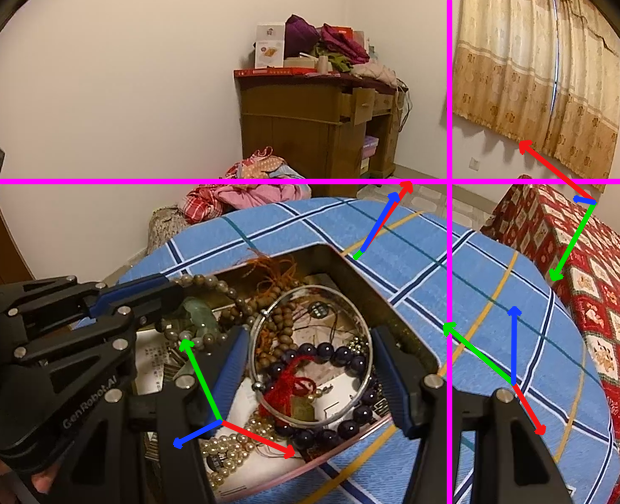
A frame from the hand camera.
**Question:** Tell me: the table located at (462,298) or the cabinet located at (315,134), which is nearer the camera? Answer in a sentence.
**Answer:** When the table located at (462,298) and the cabinet located at (315,134) are compared by distance to the camera, the closer is the table.

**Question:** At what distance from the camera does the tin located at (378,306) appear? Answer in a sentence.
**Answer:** The tin located at (378,306) is at a depth of 0.185 meters.

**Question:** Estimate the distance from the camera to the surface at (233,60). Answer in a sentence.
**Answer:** In this image, the depth of the surface at (233,60) is roughly 0.984 meters.

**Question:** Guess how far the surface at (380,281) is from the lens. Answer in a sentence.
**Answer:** The depth of the surface at (380,281) is 0.251 meters.

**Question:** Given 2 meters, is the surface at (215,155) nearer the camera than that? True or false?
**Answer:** true

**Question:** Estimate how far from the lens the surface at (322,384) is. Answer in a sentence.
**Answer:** The distance between the lens and the surface at (322,384) is 0.168 meters.

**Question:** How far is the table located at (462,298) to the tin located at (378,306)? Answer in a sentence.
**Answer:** The table located at (462,298) and the tin located at (378,306) are 0.117 meters apart.

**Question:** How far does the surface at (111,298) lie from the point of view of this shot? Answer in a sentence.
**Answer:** The surface at (111,298) appears at a camera distance of 0.111 meters.

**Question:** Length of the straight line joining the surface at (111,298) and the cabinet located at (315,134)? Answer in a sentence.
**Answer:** The estimated distance from the cabinet located at (315,134) to the surface at (111,298) is 1.107 meters.

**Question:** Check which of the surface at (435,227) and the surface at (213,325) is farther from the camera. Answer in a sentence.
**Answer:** Checking the surface at (435,227) against the surface at (213,325), the farther from the camera turns out to be the surface at (435,227).

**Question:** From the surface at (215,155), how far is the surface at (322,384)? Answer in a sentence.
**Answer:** The real-world distance between the surface at (215,155) and the surface at (322,384) is approximately 1.281 meters.

